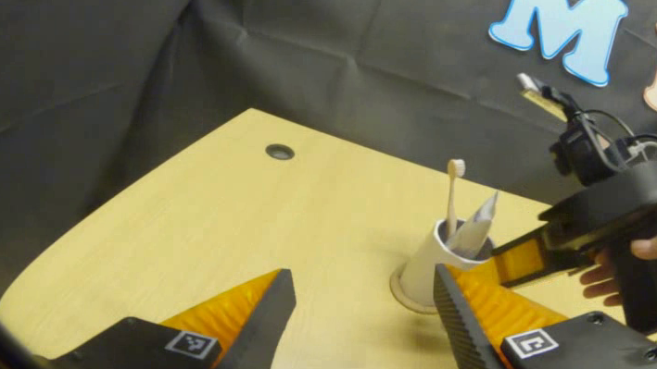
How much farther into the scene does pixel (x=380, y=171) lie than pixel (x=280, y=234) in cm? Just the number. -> 24.9
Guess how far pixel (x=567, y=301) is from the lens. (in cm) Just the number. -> 36.9
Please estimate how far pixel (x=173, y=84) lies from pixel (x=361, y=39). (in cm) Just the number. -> 68.8
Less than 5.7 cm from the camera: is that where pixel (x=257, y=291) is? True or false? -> False.
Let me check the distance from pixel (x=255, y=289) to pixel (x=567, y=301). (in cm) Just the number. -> 54.9
